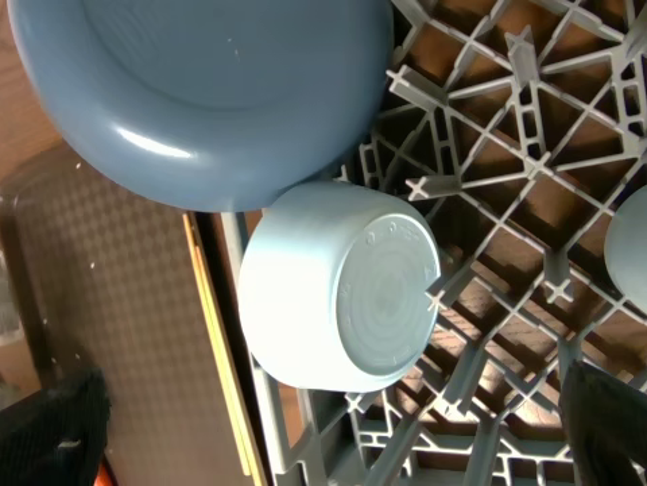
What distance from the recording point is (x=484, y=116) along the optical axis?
26.1cm

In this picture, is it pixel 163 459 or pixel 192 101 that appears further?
pixel 163 459

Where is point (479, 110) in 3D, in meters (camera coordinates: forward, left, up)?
(0.262, -0.095, 0.081)

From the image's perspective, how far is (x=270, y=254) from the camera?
20.4 centimetres

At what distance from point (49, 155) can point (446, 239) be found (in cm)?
42.3

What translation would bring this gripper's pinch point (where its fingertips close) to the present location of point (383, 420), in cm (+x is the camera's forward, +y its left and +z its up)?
(22.9, -4.2, -9.7)

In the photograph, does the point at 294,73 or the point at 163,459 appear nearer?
the point at 294,73

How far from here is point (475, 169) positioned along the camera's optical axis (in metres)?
0.267

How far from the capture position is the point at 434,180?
0.708 feet

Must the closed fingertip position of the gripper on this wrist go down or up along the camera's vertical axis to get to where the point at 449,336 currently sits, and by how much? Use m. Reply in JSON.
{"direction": "down", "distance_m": 0.029}

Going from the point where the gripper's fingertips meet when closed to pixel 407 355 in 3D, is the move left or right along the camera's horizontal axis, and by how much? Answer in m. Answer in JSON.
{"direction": "right", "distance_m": 0.041}

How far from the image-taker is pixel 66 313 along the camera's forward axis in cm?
49.5

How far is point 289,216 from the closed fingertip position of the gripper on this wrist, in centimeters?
12.5

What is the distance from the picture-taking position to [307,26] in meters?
0.205

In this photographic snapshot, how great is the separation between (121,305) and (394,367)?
1.095ft

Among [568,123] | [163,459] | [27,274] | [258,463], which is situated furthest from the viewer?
[27,274]

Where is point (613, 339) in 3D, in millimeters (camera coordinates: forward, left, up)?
(250, -171, -57)

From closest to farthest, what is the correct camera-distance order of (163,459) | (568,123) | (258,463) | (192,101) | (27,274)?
(192,101), (568,123), (258,463), (163,459), (27,274)

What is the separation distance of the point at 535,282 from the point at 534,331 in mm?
34

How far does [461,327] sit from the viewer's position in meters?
0.291

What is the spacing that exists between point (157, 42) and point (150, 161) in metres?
0.052

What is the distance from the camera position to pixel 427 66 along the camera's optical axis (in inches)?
10.89

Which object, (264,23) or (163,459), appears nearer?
(264,23)

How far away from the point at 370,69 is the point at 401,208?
0.072 meters

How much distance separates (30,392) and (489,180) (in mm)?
597

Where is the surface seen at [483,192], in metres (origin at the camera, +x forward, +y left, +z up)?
(0.268, -0.099, 0.031)

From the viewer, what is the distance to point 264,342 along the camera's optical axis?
0.692 feet
